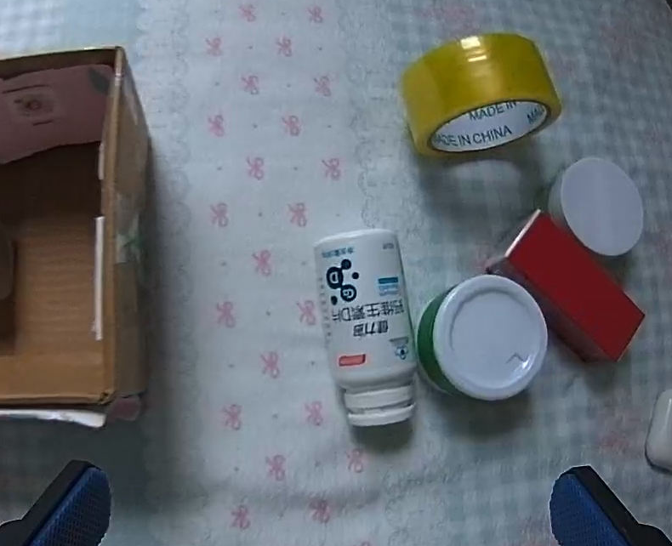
the spot at pixel [595, 446] camera range - 0.315 m
greater camera distance (the spot at pixel [438, 42], the spot at pixel [304, 310]) - the spot at pixel [438, 42]
the spot at pixel [413, 390] distance to camera - 0.292 m
